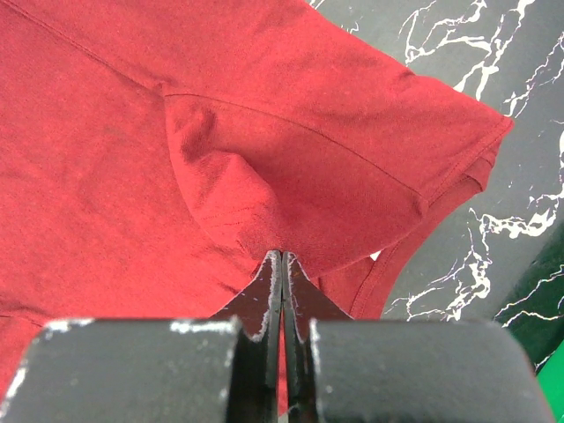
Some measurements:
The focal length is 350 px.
Operator: Compute the depth of point column 314, row 119 in camera coordinates. Measure in m. Number only.
Robot: 0.258
Operator: Checking: how far is point column 362, row 202 from my camera right now? Measure in m. Number only.
Robot: 0.260
Operator: Estimate, in the real 3D scene, the distance from point column 360, row 116 to point column 478, row 389. Measure in m. Number only.
Robot: 0.246
Operator: Depth to point column 533, row 284, please. Measure in m. Number only.
Robot: 0.294
Operator: the depth at point column 455, row 13? Measure in m. Number only.
Robot: 0.275
Operator: How far back from the lens is point column 360, row 116? Measure in m. Number only.
Robot: 0.256
Operator: Report the depth value at point column 219, row 274. Measure in m. Number only.
Robot: 0.281
